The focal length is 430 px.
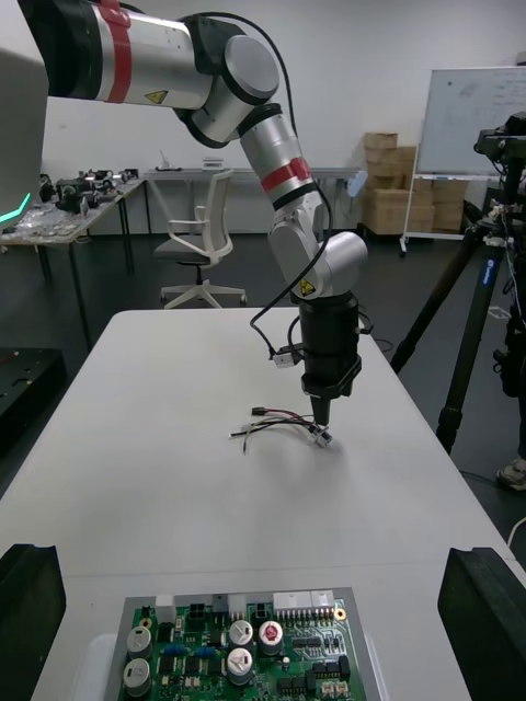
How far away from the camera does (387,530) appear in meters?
0.599

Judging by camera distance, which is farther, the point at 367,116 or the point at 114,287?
the point at 367,116

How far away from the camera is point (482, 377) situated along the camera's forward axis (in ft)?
7.658

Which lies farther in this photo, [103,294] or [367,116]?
[367,116]

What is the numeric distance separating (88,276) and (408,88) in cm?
375.1

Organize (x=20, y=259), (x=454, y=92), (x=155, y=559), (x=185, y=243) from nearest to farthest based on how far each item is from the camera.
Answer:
(x=155, y=559)
(x=185, y=243)
(x=454, y=92)
(x=20, y=259)

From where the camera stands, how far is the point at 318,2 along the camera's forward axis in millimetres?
4072

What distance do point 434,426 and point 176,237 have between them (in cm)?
195.9

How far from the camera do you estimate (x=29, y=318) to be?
296.5cm

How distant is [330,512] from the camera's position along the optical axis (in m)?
0.630

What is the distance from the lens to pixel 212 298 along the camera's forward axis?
3133mm

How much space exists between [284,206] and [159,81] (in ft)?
0.685

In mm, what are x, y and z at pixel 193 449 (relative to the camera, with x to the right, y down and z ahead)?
(-110, 171, 751)

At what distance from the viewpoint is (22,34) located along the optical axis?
289 mm

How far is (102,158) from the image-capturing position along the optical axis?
4.551m

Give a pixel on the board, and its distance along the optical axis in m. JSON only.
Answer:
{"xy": [248, 652], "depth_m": 0.307}

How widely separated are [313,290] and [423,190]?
4431mm

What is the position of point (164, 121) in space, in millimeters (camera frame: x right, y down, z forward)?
(-951, -2390, 4426)
